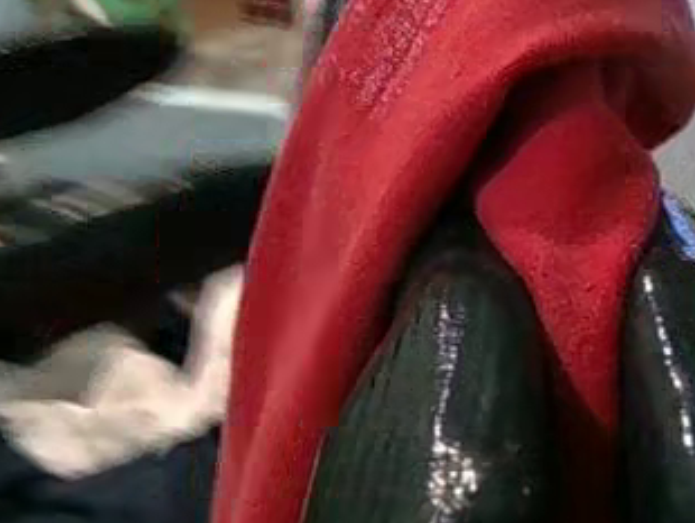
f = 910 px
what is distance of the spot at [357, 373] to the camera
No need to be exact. 8 centimetres
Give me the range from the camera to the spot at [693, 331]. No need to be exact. 6 centimetres
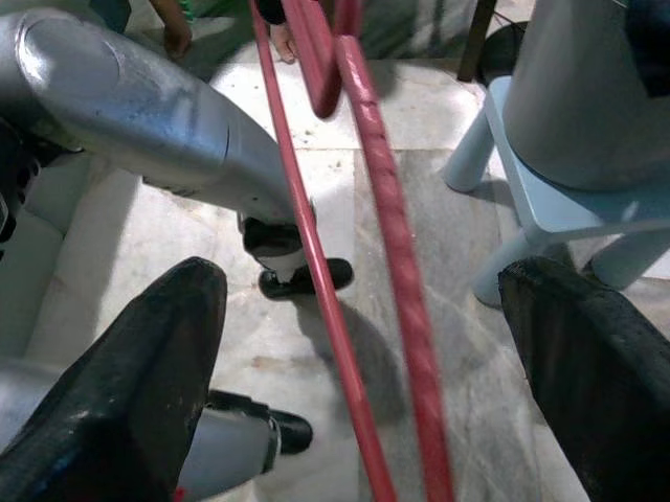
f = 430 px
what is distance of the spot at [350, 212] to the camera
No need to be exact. 91 centimetres
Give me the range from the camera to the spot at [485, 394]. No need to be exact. 75 centimetres
